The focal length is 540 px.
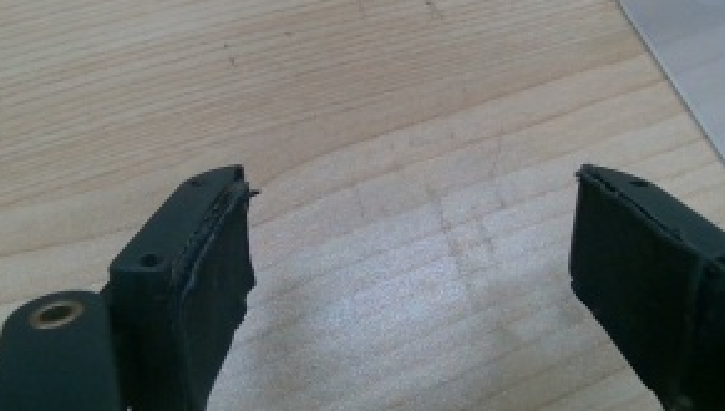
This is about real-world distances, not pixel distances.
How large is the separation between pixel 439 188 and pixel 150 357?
9.0 cm

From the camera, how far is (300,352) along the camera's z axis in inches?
5.05

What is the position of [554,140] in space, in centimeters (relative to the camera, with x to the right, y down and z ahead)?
(5.2, -1.8, 14.8)

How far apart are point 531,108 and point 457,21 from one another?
0.04 meters

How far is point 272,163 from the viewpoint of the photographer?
14.6 centimetres

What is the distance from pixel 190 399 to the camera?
0.07 meters

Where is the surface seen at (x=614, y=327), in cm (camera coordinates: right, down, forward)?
(4.1, 2.0, 9.1)

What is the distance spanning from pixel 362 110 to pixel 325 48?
0.080 ft

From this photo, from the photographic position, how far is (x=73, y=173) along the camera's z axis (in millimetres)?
145

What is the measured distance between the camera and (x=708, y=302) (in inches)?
2.72

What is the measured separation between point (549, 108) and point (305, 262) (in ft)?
0.26

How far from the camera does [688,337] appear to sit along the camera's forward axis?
0.07 m

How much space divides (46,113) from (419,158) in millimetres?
107

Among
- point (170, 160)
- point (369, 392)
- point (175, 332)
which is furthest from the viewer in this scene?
point (170, 160)

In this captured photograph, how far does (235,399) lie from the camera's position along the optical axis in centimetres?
12.5

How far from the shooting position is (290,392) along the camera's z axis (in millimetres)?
125

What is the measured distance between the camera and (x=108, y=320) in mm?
66

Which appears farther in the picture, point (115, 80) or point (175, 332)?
point (115, 80)

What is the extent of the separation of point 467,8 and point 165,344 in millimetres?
136

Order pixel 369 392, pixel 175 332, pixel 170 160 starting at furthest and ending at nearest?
pixel 170 160 > pixel 369 392 > pixel 175 332

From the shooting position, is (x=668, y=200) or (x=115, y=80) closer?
(x=668, y=200)

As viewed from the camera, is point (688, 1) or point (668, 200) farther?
point (688, 1)

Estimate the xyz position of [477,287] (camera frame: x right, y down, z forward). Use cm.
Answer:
(2.8, 2.0, 13.3)
